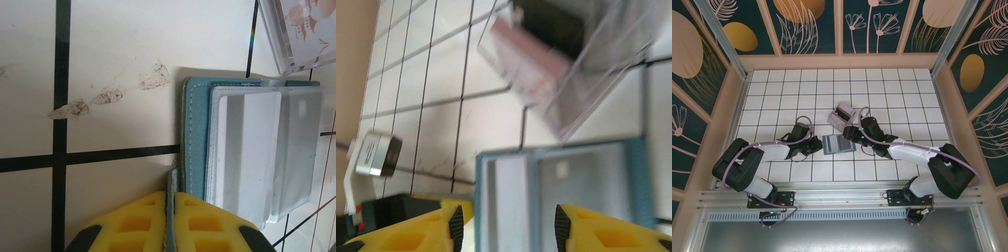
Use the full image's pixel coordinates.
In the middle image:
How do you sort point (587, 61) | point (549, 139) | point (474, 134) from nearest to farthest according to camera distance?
1. point (587, 61)
2. point (549, 139)
3. point (474, 134)

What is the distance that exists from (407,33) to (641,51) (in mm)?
423

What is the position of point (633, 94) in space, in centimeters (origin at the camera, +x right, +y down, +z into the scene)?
(8.9, -2.1, 15.6)

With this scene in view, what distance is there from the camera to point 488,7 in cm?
28.2

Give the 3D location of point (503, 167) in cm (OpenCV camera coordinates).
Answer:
(0.0, 3.8, 21.2)

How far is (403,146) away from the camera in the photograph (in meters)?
0.378

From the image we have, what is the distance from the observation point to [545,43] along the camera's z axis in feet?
0.504

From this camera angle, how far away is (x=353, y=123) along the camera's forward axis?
0.610 meters

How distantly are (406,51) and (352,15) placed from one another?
1.132 feet

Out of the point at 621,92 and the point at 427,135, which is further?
the point at 427,135

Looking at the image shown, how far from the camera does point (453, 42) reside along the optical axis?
1.061 feet

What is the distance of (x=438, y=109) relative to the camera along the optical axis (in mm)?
322

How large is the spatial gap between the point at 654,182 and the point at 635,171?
0.012 m

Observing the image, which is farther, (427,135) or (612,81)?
(427,135)

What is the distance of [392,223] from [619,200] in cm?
18.6

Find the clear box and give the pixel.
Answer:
(562, 68)

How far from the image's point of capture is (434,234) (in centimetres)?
6.6

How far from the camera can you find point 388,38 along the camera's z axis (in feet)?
1.700
